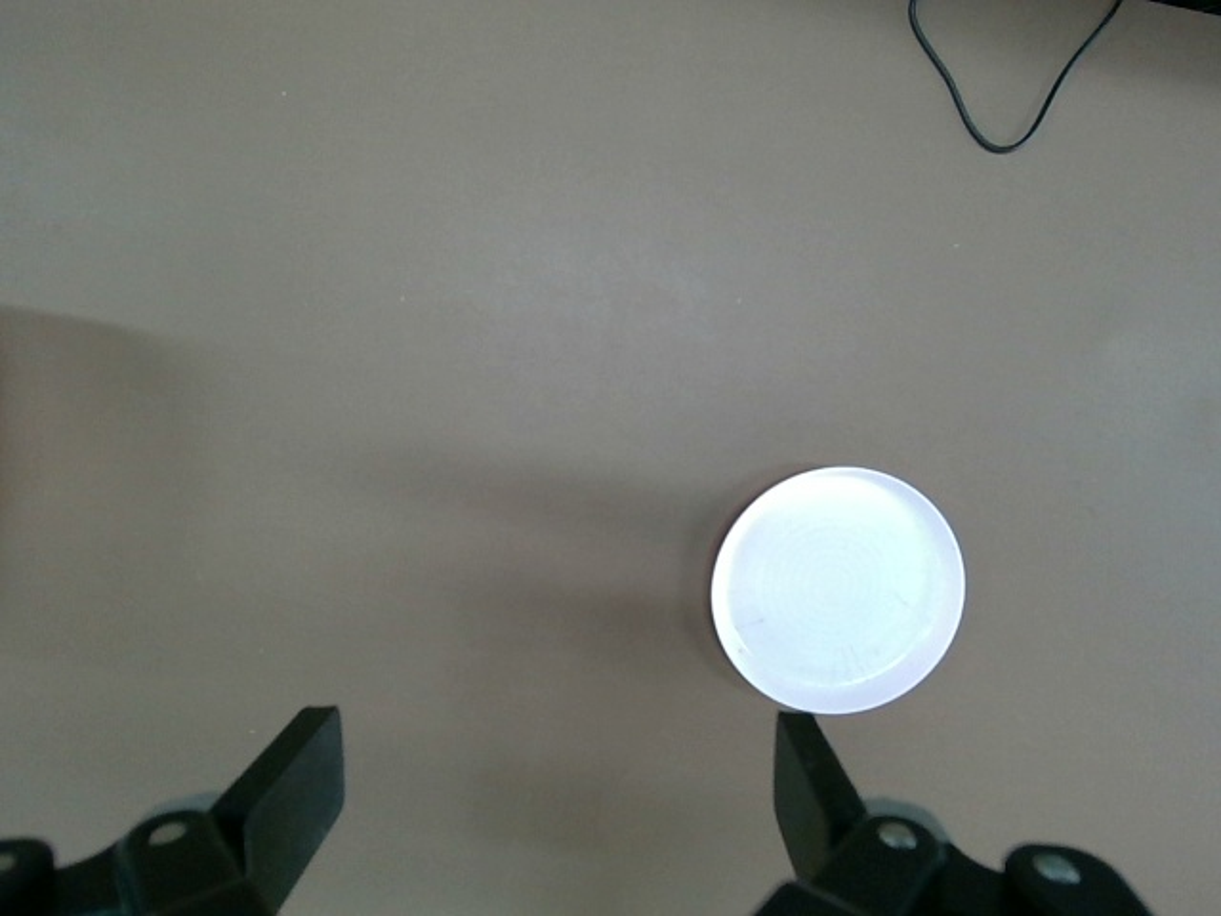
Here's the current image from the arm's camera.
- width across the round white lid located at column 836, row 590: 18.6 cm.
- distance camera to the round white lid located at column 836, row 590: 54.9 cm.
